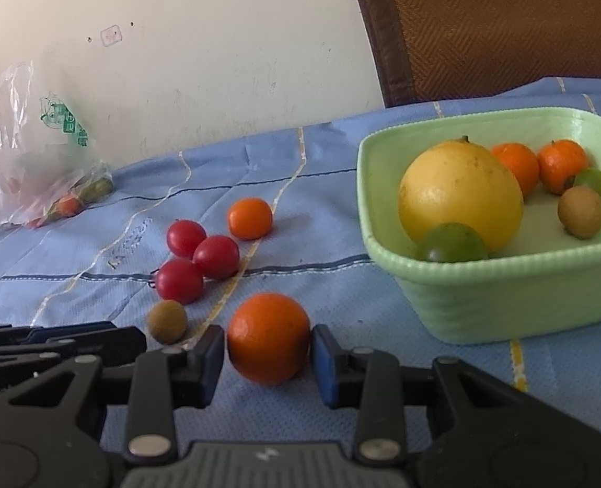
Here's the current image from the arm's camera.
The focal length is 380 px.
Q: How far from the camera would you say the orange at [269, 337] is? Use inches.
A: The depth is 5.3 in.
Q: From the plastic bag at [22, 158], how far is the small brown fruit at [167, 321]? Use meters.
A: ~0.409 m
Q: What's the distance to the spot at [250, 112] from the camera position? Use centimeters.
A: Its depth is about 46.2 cm.
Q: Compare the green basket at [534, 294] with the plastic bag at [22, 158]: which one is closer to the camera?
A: The green basket is closest.
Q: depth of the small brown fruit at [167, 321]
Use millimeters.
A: Its depth is about 195 mm.
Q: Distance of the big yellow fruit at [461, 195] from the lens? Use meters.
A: Approximately 0.160 m.
